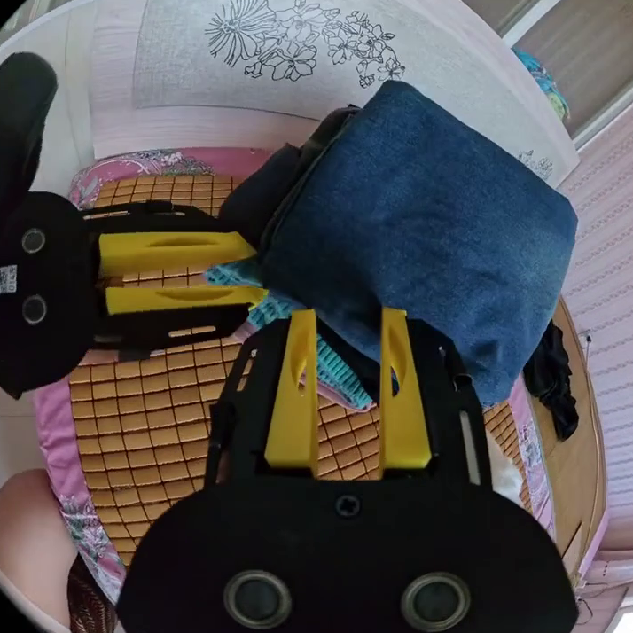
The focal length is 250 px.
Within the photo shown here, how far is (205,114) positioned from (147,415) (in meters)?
0.459

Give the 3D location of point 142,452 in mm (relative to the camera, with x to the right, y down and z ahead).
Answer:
(-199, 150, 220)

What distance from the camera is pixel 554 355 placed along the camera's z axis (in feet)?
1.475

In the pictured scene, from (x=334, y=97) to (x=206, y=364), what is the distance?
19.18 inches

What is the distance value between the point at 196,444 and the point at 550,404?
763 mm

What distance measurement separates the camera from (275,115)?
36.4cm

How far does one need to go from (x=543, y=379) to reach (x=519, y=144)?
0.720m

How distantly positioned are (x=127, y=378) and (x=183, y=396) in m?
0.076

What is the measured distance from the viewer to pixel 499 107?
0.386 metres

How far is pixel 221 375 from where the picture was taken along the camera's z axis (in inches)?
11.17

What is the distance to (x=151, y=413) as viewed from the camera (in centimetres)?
24.1

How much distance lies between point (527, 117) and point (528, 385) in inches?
30.05

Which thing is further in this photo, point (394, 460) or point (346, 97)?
point (346, 97)

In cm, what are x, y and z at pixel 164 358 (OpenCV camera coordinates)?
(-18.4, 5.0, 27.1)

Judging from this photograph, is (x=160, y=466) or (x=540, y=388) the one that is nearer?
(x=160, y=466)

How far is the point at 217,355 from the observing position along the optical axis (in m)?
0.292

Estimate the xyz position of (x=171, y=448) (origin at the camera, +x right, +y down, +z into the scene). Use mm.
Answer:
(-165, 144, 233)

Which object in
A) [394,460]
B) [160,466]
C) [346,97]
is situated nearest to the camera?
[394,460]

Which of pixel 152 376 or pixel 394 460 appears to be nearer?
pixel 394 460

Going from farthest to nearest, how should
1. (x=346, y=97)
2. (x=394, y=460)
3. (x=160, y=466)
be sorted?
(x=346, y=97) > (x=160, y=466) > (x=394, y=460)

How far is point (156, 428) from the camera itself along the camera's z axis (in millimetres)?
236

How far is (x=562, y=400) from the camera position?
445 millimetres

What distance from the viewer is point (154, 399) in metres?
0.249
